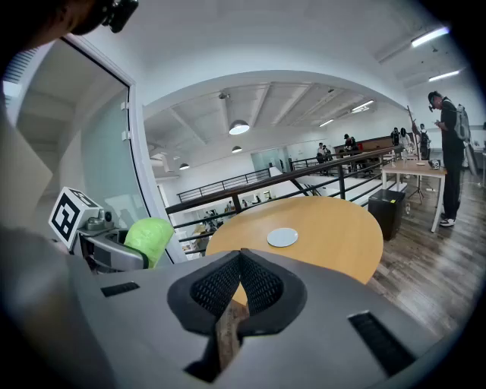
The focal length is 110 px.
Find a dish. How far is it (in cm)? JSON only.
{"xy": [283, 238], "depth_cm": 52.7}
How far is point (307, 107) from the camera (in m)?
4.668
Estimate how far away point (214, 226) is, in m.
5.663
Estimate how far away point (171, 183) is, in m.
6.155
